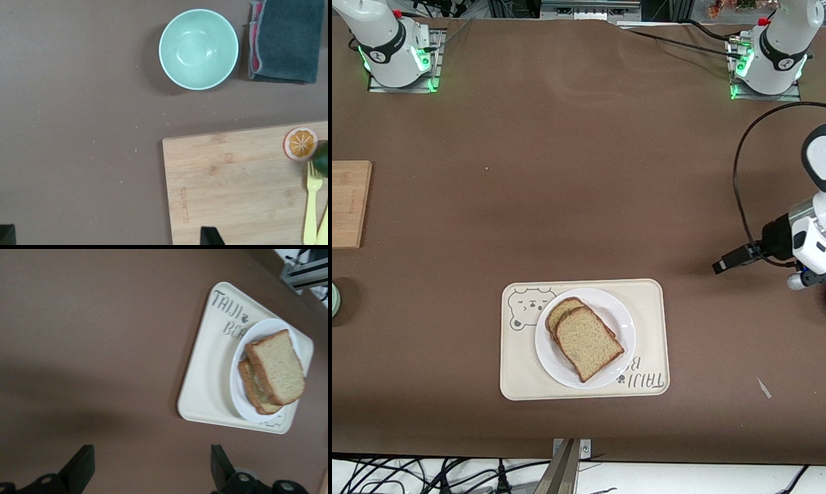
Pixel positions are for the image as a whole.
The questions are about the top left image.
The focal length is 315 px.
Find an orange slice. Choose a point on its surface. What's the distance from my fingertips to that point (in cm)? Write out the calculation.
Where the fingertips would meet: at (111, 234), depth ≈ 16.4 cm
Orange slice: at (300, 141), depth ≈ 52.3 cm
Forward = object depth - fingertip depth = 52.3 - 16.4 = 35.9 cm
Right of the fingertips ≈ 29.4 cm
Down from the fingertips ≈ -2.3 cm
Distance = √(forward² + right² + down²) = √(35.9² + 29.4² + (-2.3)²) = 46.5 cm
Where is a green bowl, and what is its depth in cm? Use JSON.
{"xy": [198, 48], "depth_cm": 50.4}
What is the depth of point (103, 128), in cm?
54.0
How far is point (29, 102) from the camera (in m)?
0.53
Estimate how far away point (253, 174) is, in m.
0.54
